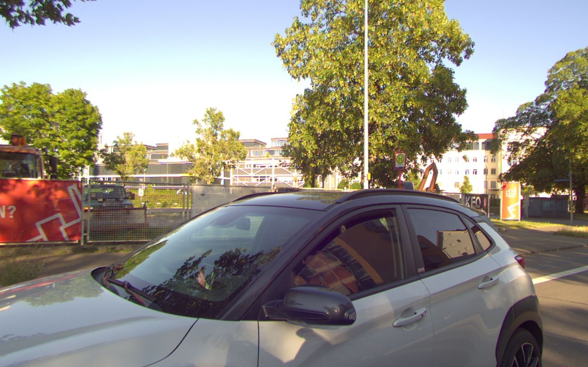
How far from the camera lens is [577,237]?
57.7 feet

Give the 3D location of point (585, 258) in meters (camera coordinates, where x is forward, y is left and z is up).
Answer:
(11.45, -8.12, -2.03)

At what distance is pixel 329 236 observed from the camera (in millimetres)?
3657

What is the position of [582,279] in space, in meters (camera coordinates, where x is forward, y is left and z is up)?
(8.16, -5.73, -1.85)

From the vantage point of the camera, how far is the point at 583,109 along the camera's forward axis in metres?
22.3

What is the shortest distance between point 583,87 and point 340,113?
16.7m

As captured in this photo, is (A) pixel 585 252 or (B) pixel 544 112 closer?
(A) pixel 585 252

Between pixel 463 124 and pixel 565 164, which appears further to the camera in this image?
pixel 565 164

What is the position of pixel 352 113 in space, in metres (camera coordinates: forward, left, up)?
(17.26, -2.45, 2.89)

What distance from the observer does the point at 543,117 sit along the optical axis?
124ft

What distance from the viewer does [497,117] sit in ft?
136

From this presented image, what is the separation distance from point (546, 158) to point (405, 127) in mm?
32247

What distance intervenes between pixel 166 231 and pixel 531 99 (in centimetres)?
4543

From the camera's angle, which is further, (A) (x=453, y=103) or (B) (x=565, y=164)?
(B) (x=565, y=164)

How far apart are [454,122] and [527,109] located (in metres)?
30.2

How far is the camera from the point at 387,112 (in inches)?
633

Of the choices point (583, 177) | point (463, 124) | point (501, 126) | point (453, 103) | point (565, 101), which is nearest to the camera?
point (453, 103)

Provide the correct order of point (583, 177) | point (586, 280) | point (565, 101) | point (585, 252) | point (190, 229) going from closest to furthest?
point (190, 229)
point (586, 280)
point (585, 252)
point (565, 101)
point (583, 177)

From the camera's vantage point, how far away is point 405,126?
15.6 meters

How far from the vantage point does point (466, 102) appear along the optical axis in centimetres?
1562

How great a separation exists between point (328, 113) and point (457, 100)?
16.3 ft

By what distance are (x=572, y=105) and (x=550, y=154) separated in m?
19.4

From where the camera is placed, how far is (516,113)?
134ft
